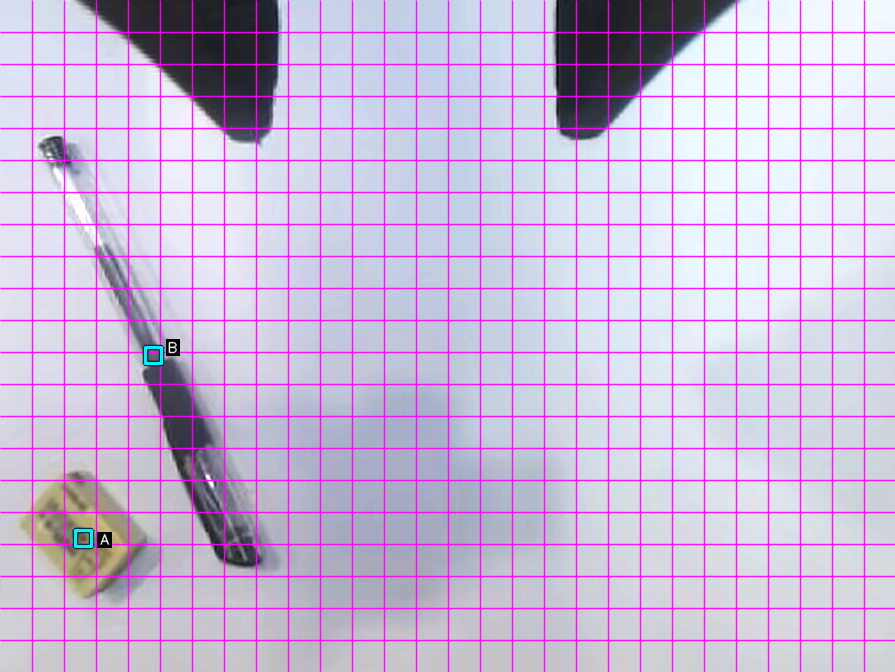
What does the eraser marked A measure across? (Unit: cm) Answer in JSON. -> {"estimate_cm": 3.5}
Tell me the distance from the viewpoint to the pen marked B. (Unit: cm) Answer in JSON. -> {"estimate_cm": 27.4}
